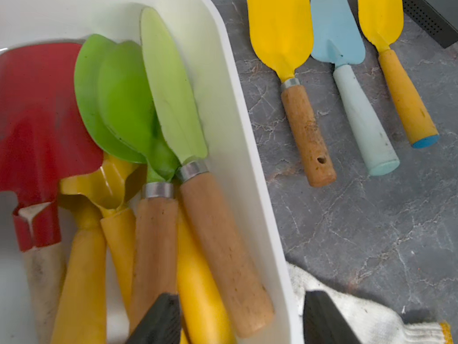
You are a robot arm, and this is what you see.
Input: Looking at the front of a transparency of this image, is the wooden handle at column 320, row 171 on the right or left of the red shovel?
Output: right
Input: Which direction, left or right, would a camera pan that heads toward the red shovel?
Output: left
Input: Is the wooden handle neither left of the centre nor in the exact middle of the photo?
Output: yes
